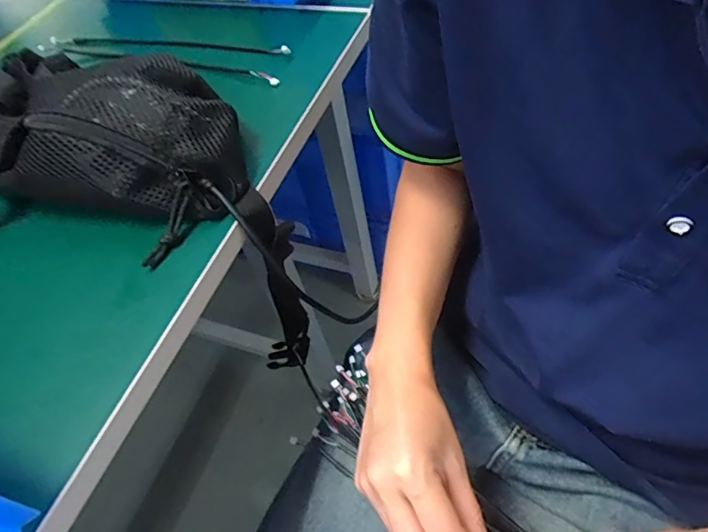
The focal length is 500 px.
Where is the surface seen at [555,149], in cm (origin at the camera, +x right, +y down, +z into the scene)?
(10.7, -6.2, 26.0)

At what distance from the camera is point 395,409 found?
1.001ft

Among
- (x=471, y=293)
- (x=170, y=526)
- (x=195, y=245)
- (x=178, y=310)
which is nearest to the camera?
(x=178, y=310)

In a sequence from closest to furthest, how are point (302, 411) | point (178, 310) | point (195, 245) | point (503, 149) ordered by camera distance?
1. point (503, 149)
2. point (178, 310)
3. point (195, 245)
4. point (302, 411)

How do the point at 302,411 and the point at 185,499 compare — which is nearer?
the point at 185,499

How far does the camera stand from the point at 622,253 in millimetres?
280

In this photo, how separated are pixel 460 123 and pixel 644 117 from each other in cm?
9.1

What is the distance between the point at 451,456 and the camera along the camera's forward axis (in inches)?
11.60

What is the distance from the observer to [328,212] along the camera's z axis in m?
1.08

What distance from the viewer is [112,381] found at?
0.952 feet

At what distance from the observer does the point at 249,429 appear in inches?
39.88

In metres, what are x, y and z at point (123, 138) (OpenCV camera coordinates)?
(-0.149, -0.082, 0.326)

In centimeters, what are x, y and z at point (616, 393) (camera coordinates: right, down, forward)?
(16.5, 8.1, 30.8)

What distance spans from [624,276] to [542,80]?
125 millimetres

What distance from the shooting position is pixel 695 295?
0.26 metres

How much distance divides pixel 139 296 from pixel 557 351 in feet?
0.90

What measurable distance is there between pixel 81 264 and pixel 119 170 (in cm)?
7.6

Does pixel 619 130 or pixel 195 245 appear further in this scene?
pixel 195 245

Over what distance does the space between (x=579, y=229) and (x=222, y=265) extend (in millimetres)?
227

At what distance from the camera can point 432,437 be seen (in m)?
0.28

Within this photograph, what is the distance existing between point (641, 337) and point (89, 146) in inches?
14.37

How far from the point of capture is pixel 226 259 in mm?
338

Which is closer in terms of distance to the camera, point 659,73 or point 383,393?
point 659,73
